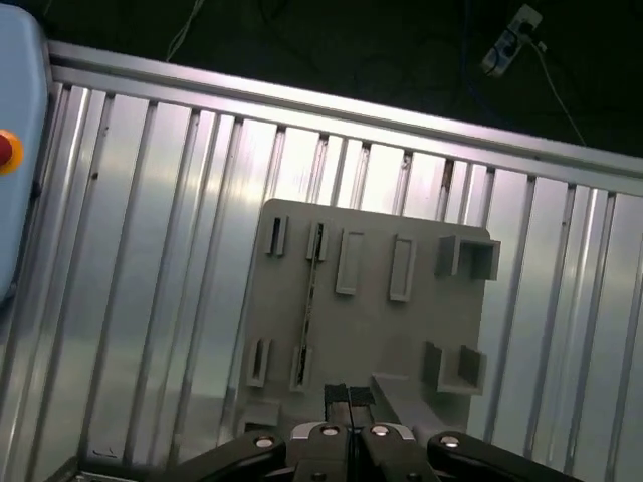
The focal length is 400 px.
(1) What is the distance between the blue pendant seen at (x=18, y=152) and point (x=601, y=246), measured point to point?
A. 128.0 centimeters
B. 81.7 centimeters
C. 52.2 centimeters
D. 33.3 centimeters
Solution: C.
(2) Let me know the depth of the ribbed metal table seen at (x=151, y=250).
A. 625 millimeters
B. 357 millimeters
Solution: B.
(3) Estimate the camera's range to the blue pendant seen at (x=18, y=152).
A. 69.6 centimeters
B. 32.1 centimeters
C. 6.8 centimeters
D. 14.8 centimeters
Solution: B.
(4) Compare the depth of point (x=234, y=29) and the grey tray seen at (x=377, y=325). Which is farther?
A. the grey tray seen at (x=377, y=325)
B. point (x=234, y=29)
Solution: B.
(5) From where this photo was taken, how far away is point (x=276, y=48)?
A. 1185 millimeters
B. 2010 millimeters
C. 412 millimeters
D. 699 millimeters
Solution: A.
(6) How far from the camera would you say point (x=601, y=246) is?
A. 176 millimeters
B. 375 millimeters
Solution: B.
